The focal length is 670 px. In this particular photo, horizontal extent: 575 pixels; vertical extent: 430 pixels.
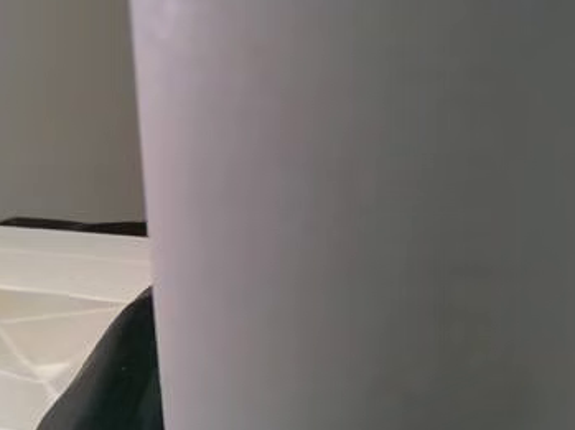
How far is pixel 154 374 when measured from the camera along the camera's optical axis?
0.218ft

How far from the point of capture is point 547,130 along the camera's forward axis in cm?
4.6

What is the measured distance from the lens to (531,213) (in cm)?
4.9

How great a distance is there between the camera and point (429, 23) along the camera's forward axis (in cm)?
4.4

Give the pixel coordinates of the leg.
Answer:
(412, 241)

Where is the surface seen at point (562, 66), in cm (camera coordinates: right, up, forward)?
(1.8, 1.0, 4.5)

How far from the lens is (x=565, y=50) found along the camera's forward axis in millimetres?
44

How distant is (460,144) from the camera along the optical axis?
0.047m

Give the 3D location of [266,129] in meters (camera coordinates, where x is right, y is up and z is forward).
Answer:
(-0.002, 0.006, 0.050)

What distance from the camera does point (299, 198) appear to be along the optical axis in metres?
0.050

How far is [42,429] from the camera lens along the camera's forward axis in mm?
63
